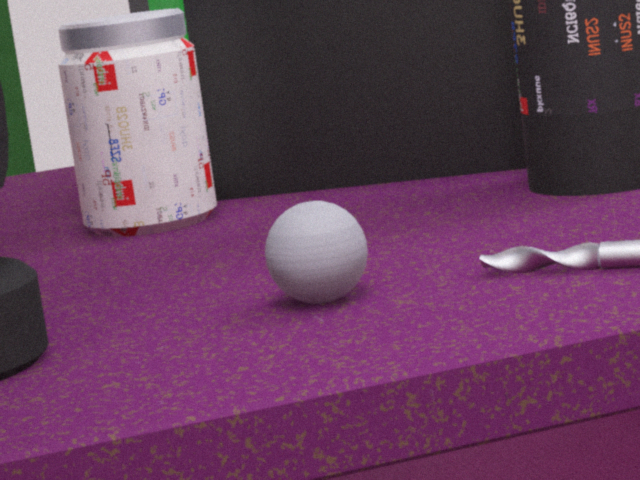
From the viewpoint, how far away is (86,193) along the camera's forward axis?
2.676 feet

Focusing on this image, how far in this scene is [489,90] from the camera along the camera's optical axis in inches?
33.67

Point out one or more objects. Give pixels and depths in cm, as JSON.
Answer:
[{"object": "ball", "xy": [316, 252], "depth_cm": 58.6}, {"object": "jar", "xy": [136, 123], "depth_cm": 79.4}]

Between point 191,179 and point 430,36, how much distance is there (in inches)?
6.15

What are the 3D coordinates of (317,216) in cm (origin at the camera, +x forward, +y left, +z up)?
(59.2, 0.1, 0.9)

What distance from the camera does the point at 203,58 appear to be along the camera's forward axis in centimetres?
87.4

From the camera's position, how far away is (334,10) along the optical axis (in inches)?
33.79

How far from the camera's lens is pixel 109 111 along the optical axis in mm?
794

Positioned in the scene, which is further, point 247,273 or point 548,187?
point 548,187

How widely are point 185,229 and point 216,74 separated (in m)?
0.109

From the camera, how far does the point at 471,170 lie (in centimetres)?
86.6

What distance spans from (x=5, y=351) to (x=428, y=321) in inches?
5.93

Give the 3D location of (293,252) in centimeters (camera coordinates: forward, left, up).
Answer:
(58.8, 1.0, -0.5)

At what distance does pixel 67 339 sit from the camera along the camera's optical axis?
1.980 ft

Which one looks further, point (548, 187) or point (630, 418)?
point (630, 418)

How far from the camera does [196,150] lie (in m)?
0.815

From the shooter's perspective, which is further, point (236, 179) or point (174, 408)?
point (236, 179)

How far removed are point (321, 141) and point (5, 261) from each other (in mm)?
316
